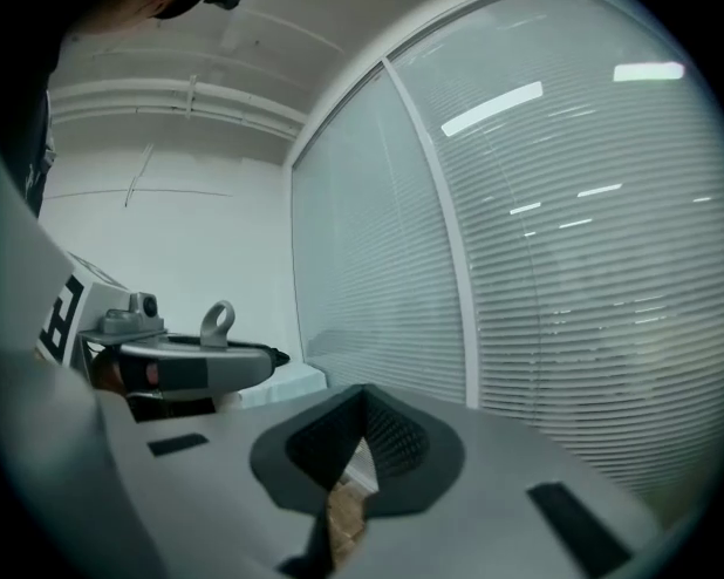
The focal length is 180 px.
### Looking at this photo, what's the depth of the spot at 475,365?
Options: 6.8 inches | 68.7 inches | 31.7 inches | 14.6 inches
14.6 inches

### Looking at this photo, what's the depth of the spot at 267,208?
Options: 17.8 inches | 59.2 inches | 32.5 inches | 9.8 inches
59.2 inches

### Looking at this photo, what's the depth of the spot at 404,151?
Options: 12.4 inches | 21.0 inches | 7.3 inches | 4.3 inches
21.0 inches

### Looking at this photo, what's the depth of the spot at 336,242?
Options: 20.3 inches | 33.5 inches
33.5 inches

